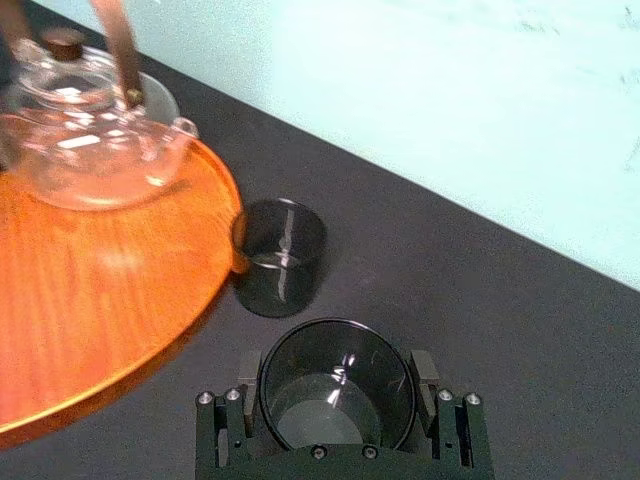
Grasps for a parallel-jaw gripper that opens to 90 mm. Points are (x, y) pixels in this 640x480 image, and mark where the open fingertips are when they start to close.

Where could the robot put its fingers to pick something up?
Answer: [[216, 256], [336, 263]]

